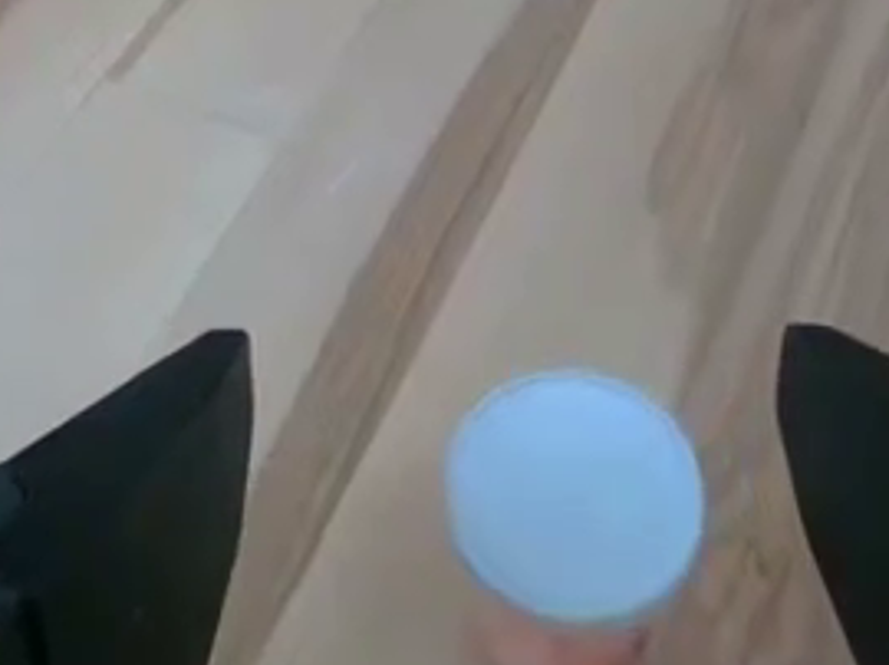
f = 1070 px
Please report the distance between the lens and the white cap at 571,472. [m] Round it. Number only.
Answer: 0.11
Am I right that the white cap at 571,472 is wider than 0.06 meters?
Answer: No
